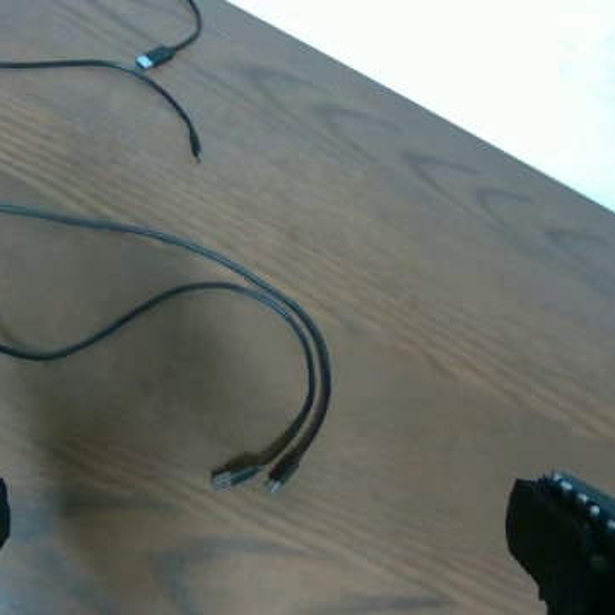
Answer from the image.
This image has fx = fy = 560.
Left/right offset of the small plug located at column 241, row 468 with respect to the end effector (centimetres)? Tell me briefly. Around 1.4 cm to the left.
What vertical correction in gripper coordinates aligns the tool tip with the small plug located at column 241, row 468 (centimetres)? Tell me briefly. It's 19.5 cm down in the gripper's frame.
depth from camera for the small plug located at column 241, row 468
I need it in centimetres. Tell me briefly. Estimated at 38.1 cm.
